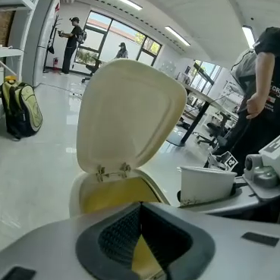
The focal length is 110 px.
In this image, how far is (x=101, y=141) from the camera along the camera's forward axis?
19.5cm

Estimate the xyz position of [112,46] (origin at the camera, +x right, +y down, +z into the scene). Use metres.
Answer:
(-1.057, -3.717, 3.805)

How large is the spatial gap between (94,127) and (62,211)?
0.535 meters

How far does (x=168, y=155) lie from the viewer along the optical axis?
4.197 feet

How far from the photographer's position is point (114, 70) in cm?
12.1

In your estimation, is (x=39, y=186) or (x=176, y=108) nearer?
(x=176, y=108)

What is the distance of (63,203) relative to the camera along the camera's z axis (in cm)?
45.7

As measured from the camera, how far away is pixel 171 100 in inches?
7.70

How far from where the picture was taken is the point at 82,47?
3421 millimetres

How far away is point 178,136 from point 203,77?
15.753 feet

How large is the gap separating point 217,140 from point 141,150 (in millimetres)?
1238

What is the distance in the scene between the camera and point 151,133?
0.799 feet

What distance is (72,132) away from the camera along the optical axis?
0.938 meters

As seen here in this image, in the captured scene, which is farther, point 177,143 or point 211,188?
point 177,143

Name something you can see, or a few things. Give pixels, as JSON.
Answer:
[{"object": "cream plastic trash bin", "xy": [95, 199]}, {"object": "pale glossy floor", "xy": [24, 182]}]

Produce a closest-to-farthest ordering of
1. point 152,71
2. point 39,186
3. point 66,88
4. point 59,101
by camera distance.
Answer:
point 152,71 → point 39,186 → point 59,101 → point 66,88

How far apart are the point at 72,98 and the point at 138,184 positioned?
1771mm

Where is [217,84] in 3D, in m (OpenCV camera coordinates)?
(3.639, -2.663, 4.580)
